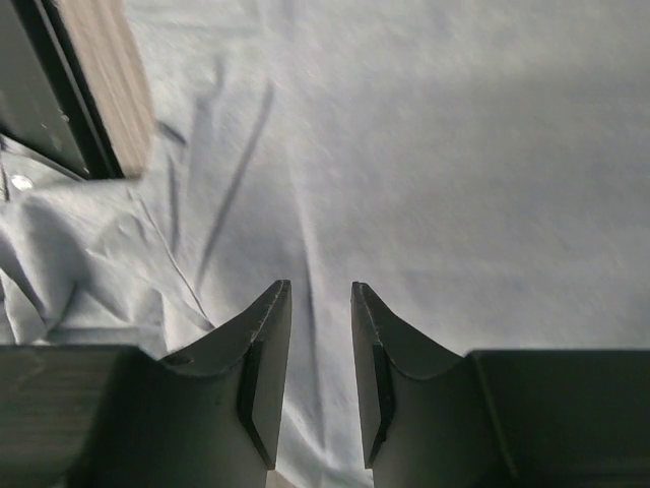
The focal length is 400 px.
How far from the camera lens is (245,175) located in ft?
0.631

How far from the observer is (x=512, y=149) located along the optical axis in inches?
5.63

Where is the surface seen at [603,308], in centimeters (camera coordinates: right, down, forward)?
(11.1, 2.6, 15.8)

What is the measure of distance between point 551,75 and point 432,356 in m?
0.105

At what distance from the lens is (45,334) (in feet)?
0.855

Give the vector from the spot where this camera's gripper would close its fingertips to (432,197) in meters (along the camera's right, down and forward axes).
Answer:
(0.046, -0.037, 0.013)

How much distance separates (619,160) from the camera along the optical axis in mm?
132

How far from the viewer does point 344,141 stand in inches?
6.50

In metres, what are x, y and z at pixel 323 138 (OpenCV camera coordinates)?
(-0.001, -0.044, 0.168)

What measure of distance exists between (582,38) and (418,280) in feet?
0.355

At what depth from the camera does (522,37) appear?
0.126 meters

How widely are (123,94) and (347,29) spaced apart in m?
0.121

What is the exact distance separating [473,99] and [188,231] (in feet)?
0.534

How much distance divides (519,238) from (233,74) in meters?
0.137

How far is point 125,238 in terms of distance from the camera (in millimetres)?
244

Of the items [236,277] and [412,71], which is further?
[236,277]

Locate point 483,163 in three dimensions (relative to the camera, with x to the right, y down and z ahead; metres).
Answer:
(0.059, -0.030, 0.149)

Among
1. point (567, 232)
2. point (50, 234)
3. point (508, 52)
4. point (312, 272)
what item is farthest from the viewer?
point (50, 234)

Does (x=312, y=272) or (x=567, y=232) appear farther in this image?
(x=312, y=272)

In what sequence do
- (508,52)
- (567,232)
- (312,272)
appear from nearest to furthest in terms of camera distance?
(508,52) < (567,232) < (312,272)

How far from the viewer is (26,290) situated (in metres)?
0.244

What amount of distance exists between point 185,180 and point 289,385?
145 mm

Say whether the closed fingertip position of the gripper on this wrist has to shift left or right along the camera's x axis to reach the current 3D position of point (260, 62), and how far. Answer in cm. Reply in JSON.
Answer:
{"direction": "left", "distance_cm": 2.4}

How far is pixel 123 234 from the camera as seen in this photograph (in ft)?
0.798

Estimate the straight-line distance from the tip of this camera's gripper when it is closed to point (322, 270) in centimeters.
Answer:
5.4

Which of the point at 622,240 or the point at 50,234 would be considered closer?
the point at 622,240

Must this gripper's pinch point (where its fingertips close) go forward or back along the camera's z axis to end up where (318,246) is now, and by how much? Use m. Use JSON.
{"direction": "forward", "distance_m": 0.047}
